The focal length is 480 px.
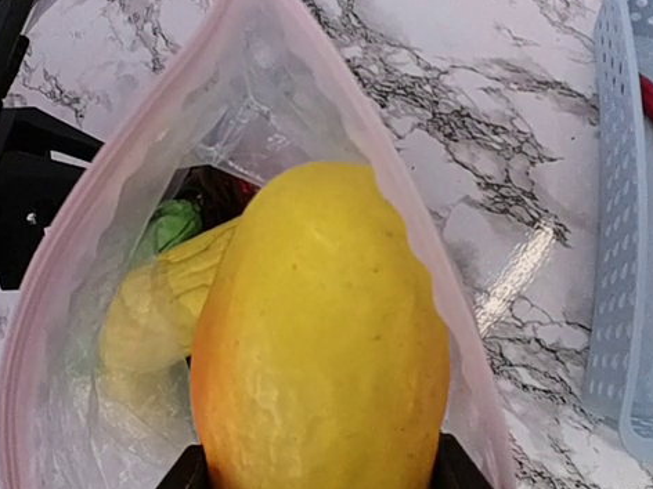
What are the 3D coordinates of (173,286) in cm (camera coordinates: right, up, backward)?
(-6.2, -1.7, -18.7)

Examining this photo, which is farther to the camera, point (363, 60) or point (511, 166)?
point (363, 60)

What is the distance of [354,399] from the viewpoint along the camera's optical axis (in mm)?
73

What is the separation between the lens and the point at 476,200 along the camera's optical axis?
0.942 feet

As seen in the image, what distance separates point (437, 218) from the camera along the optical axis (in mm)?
290

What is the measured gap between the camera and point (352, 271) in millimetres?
78

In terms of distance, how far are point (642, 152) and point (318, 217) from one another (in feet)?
0.623

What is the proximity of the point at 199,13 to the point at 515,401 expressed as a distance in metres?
0.385

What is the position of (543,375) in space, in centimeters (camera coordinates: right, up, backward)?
(12.8, -7.8, -25.5)

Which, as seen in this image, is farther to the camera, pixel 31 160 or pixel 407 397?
pixel 31 160

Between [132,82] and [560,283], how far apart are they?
1.192 feet

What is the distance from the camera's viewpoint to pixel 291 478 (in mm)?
70

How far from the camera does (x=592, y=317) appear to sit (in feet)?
0.838

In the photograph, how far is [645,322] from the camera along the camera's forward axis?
0.802ft

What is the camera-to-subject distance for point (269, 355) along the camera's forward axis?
0.246 feet

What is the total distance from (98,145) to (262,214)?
6.64 inches

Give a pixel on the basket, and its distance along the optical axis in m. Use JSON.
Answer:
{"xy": [614, 243], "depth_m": 0.226}

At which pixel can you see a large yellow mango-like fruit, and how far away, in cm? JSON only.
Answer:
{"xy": [320, 354], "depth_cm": 7.4}

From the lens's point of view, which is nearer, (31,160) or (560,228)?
(31,160)
